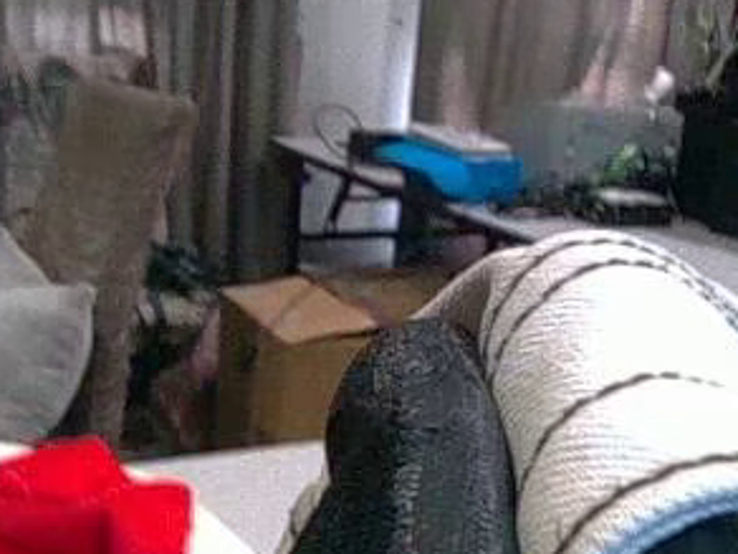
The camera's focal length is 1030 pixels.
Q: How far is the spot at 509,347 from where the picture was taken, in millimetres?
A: Looks like 86 mm.
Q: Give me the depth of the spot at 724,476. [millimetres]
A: Roughly 60 mm from the viewpoint.
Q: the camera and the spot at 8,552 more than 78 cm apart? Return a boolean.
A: False
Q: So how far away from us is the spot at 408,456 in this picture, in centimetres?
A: Depth: 7.0 cm.
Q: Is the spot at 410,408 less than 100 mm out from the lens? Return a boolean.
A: True
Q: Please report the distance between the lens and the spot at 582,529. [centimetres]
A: Depth: 6.1 cm.
